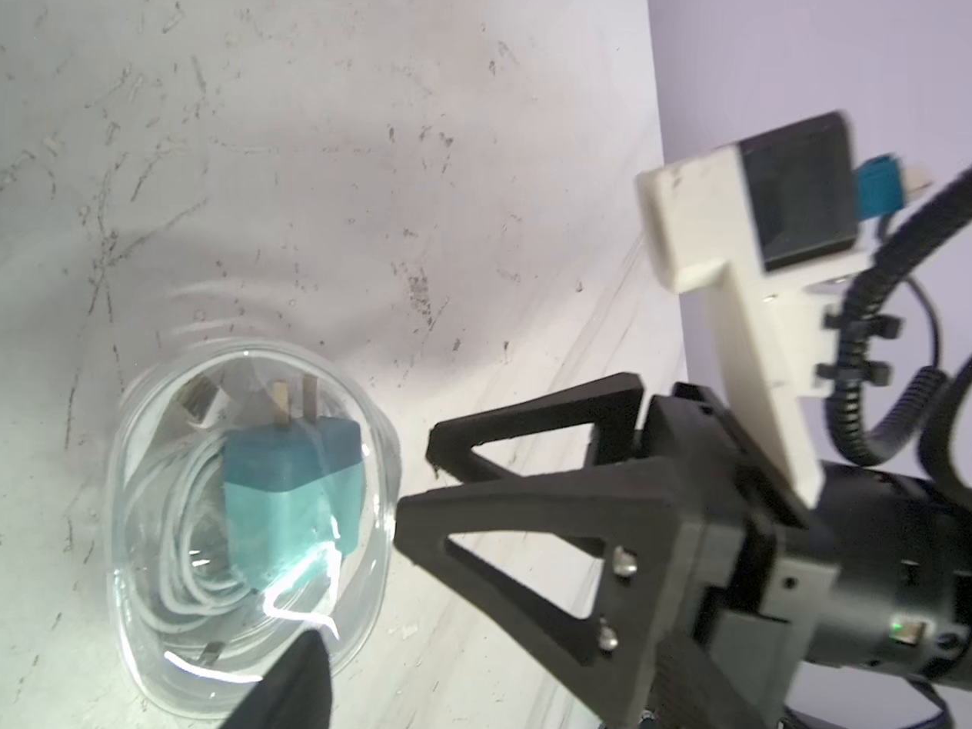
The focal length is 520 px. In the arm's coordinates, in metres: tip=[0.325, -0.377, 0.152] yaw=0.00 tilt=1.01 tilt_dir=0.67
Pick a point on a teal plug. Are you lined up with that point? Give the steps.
Teal plug: at (291, 463)
Going straight down, the gripper lands at: (238, 562)
Offset right in the picture ≈ 0.010 m
Offset up in the picture ≈ 0.028 m
Picture right, in the arm's axes = (cos(yaw), sin(yaw)) = (cos(0.00), sin(0.00)) = (1.000, 0.000)
Picture up, in the arm's axes = (-sin(yaw), cos(yaw)) = (0.000, 1.000)
Move = offset right * picture right + offset up * picture up = 0.010 * (1.000, 0.000) + 0.028 * (0.000, 1.000) = (0.010, 0.028) m
Target = tip + move = (0.325, -0.377) + (0.010, 0.028) = (0.335, -0.349) m
Length of the move = sqrt(0.010^2 + 0.028^2) = 0.030 m
Lined up (within 0.02 m)? 0.030 >= 0.02, so no
